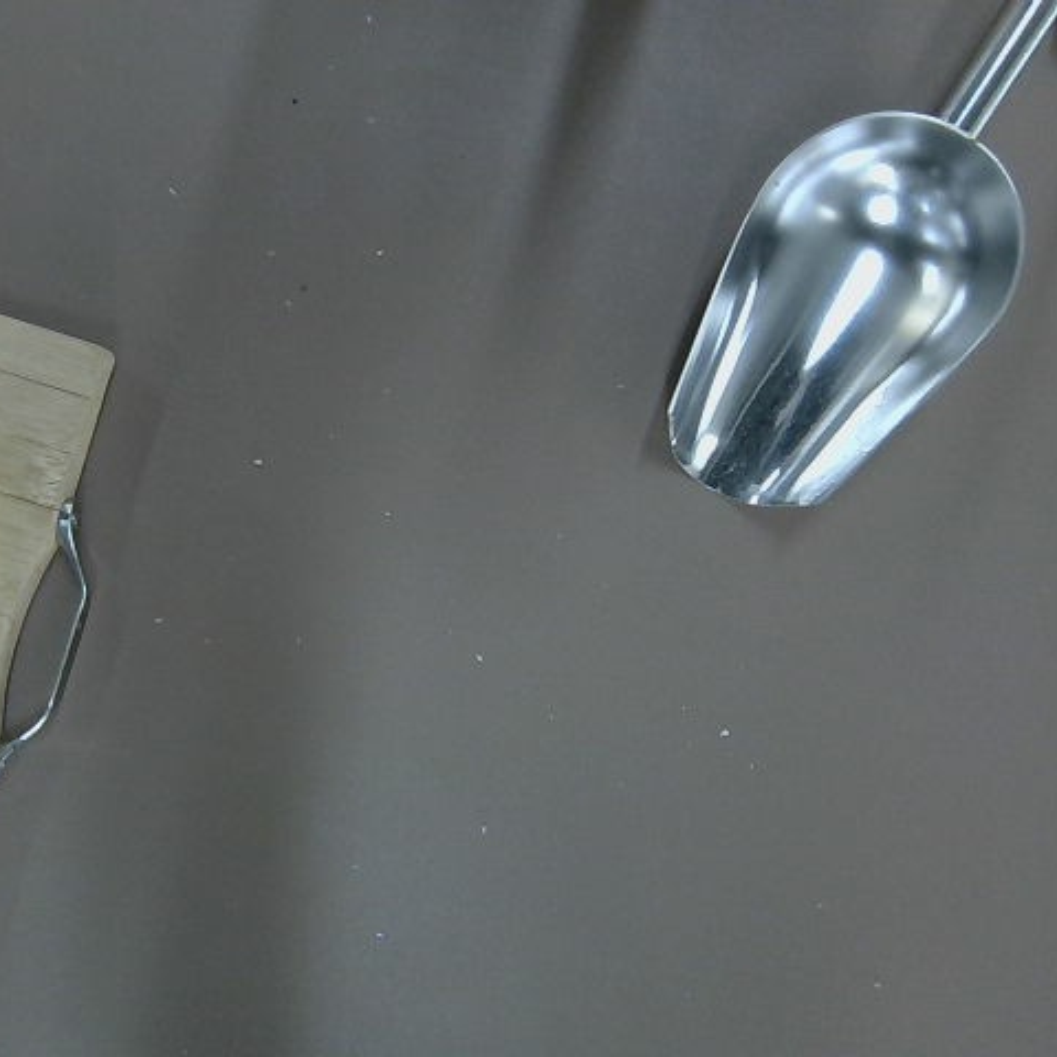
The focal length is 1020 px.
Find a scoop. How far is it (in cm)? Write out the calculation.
Position in the image: (870, 269)
Edges: (788, 156), (985, 336)
Size in pixels = √((985 − 788)² + (336 − 156)²) = 267 px
Real size ≈ 9.9 cm
Distance from the camera = focal length × real size / size in pixels = 1020 × 9.9 / 267 = 37.8 cm
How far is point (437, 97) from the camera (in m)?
0.403
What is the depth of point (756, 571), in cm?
40.7
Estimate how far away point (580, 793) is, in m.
0.409
